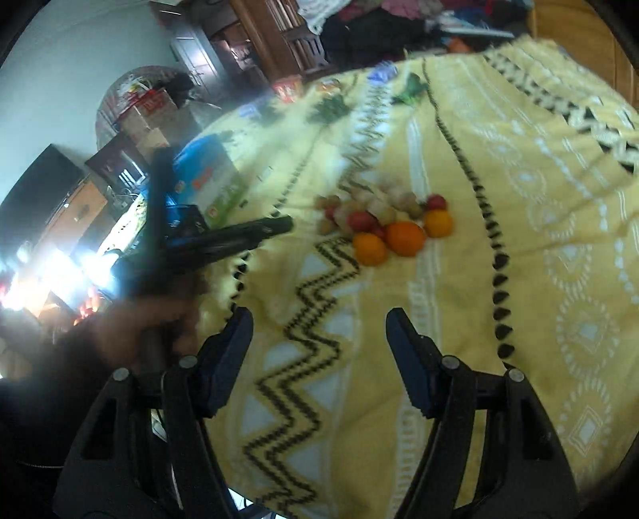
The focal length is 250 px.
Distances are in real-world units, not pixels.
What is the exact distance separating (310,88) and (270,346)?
113.5cm

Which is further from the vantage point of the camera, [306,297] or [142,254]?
[306,297]

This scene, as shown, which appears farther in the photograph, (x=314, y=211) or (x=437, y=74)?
(x=437, y=74)

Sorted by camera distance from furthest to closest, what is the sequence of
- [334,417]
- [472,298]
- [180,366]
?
[472,298] → [334,417] → [180,366]

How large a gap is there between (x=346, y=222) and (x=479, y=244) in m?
0.17

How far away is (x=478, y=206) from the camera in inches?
10.10

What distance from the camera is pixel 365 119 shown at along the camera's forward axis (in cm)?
56.3

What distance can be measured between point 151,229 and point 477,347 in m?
0.28

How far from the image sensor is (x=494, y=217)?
23.4 centimetres

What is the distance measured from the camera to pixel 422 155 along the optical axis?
377mm

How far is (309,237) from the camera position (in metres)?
0.35

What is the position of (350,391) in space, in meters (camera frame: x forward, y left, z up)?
(0.184, -0.030, -0.117)

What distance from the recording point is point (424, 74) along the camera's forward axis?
69.2 cm

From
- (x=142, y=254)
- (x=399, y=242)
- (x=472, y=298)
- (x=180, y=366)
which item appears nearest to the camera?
(x=180, y=366)

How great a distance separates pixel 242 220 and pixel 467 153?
1.367 feet

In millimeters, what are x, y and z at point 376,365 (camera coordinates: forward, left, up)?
(197, -55, -98)

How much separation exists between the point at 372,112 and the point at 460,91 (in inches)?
12.05

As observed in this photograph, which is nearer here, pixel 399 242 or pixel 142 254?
pixel 142 254

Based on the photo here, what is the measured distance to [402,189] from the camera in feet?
1.01

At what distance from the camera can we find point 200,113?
5.729 ft

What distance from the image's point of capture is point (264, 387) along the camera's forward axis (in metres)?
0.21

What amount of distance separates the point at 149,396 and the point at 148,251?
4.70 inches

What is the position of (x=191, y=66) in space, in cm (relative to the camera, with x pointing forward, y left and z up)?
(164.7, 121.7, 184.4)
